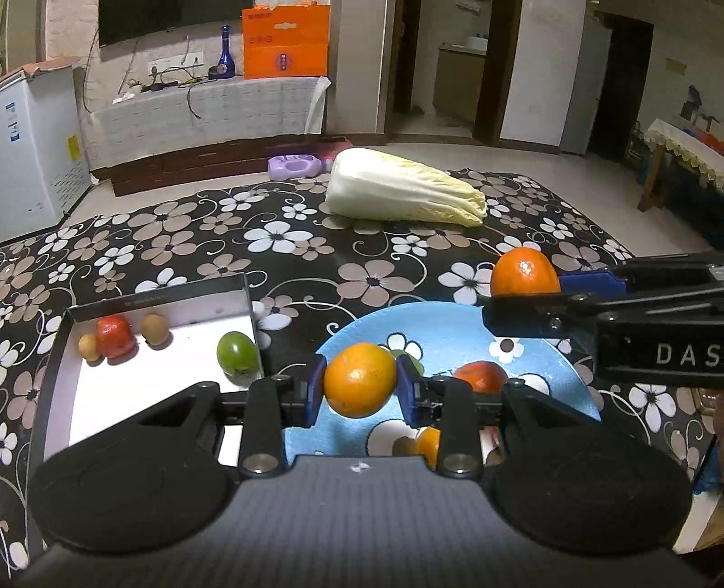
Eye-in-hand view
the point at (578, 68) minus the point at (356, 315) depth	1.80 metres
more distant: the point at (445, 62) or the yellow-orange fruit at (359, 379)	the point at (445, 62)
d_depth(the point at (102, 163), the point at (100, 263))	1.22 metres
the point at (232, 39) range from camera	1.40 metres
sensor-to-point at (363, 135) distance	2.05 metres
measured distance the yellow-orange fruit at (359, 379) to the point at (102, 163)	2.28 metres
